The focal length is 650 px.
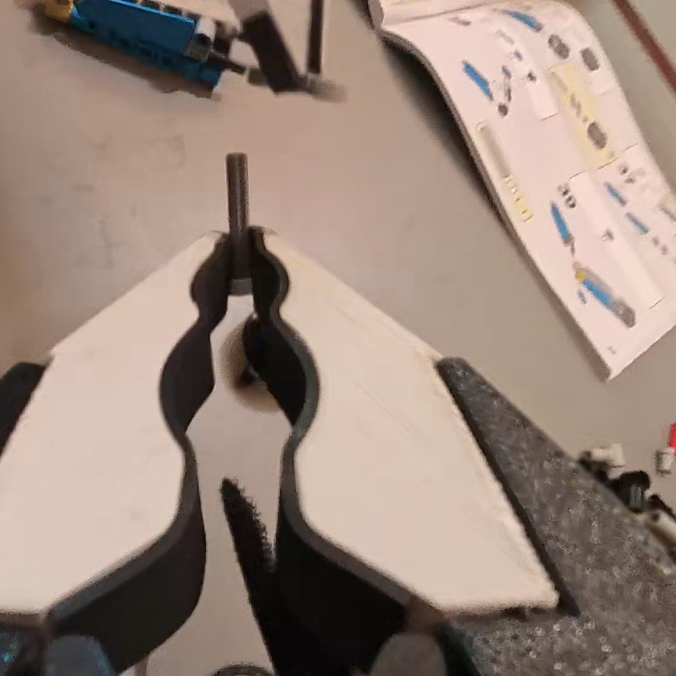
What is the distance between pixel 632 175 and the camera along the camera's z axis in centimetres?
35.1

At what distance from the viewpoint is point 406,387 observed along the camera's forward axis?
9.3cm

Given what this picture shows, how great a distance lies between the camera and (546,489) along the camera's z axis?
8.0 centimetres

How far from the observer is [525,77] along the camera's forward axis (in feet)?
1.042

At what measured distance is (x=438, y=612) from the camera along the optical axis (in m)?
0.067

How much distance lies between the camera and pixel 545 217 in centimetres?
30.5
